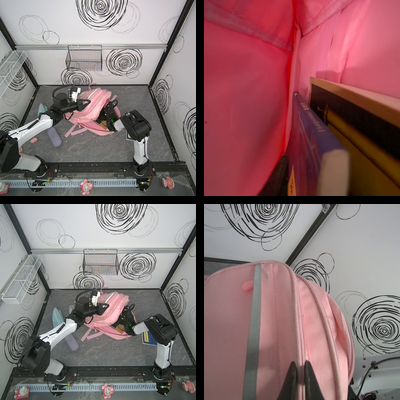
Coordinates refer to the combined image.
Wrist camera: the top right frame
<question>Gripper-to-blue book at (307, 129) alignment offset, please. A rough figure will do.</question>
<answer>Just 4 mm right and 39 mm up.</answer>
